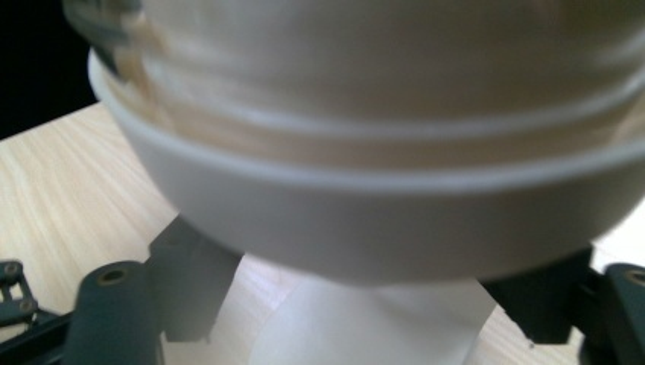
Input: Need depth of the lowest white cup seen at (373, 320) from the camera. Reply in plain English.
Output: Looks like 19.2 cm.
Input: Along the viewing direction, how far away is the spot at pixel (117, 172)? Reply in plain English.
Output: 32.9 cm, roughly.
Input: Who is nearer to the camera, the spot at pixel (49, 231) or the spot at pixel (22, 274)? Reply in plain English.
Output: The spot at pixel (22, 274) is closer to the camera.
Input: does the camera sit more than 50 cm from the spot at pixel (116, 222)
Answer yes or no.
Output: No.
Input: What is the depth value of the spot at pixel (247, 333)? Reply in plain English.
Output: 20.4 cm from the camera.
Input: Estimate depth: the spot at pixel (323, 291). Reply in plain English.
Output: It's 20.8 cm away.
